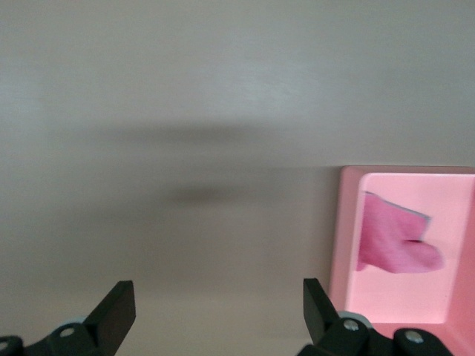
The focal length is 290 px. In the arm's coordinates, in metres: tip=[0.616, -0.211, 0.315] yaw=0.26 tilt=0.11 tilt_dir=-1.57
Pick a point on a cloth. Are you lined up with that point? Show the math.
Cloth: at (393, 240)
Going straight down, the gripper lands at: (236, 172)
Gap right in the image ~ 0.269 m
Gap up in the image ~ -0.120 m
Image right, in the arm's axes = (cos(yaw), sin(yaw)) = (cos(0.26), sin(0.26)) = (0.966, 0.257)
Image up, in the arm's axes = (-sin(yaw), cos(yaw)) = (-0.257, 0.966)
Move = gap right * image right + gap up * image up = 0.269 * (0.966, 0.257) + (-0.120) * (-0.257, 0.966) = (0.291, -0.047) m
New position = tip + move = (0.616, -0.211) + (0.291, -0.047) = (0.907, -0.258) m
Length of the move = sqrt(0.291**2 + (-0.047)**2) = 0.295 m
Lined up (within 0.02 m)? 0.295 >= 0.02, so no
